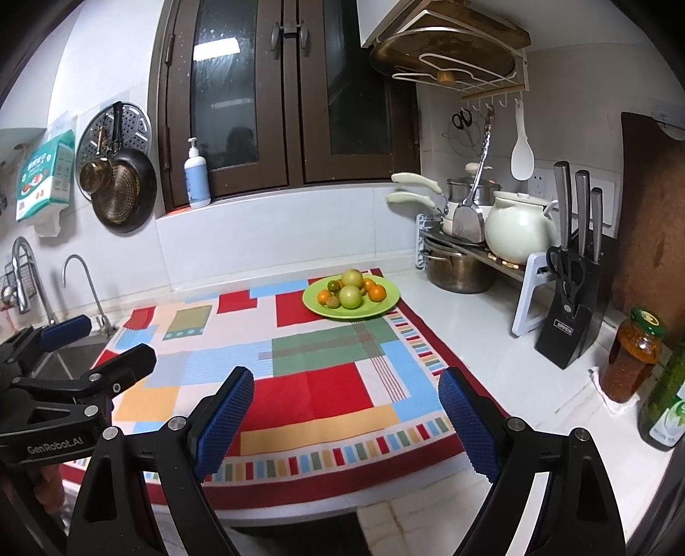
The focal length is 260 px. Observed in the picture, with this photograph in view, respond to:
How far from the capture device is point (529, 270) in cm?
36.6

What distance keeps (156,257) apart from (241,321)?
12.85 inches

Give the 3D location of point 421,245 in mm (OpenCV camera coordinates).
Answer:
(213, -139, 727)

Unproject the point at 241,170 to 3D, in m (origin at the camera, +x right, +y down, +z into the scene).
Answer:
(-0.282, -0.332, 0.613)

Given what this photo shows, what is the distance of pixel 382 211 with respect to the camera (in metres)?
0.696

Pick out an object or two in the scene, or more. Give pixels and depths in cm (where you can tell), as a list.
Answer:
- green plate (385, 306): 54.8 cm
- patchwork cloth (334, 389): 36.7 cm
- sauce jar (634, 355)

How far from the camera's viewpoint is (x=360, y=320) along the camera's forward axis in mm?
533

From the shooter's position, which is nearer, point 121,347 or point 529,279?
point 529,279

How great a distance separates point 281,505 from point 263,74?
0.885 m

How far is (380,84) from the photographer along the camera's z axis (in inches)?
23.42

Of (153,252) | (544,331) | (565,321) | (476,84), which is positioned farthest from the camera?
(153,252)

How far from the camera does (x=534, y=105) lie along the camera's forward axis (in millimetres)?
374

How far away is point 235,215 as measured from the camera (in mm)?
600

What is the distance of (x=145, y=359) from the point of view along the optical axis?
0.375 ft

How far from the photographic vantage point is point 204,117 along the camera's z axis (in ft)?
1.716

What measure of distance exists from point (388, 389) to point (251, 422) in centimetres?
19.8

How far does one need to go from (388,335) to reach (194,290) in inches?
20.39

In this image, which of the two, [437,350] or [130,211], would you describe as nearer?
[437,350]
